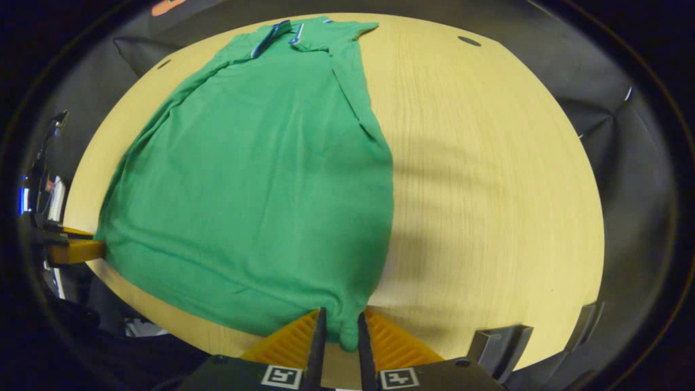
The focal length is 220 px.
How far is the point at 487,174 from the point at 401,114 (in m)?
0.102

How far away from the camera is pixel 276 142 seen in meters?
0.180

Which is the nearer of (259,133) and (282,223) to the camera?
(282,223)

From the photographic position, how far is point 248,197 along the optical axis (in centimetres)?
16.0

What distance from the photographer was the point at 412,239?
14.7 cm

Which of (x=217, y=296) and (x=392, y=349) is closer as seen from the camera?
(x=392, y=349)

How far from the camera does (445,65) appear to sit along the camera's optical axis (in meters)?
0.235

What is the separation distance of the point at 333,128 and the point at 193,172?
14.1 centimetres

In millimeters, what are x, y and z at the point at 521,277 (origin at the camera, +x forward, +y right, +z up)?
(126, 148, -72)

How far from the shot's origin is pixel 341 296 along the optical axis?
129 millimetres

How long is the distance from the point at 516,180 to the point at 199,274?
294 millimetres

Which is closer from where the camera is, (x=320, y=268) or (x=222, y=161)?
(x=320, y=268)

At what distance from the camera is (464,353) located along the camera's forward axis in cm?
10.7

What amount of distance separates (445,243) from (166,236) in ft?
0.778

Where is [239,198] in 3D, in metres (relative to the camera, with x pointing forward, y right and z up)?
(0.159, -0.086, -0.001)

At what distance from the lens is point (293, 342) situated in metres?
0.085

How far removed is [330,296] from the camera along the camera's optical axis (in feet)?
0.429

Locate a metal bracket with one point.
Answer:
(497,349)
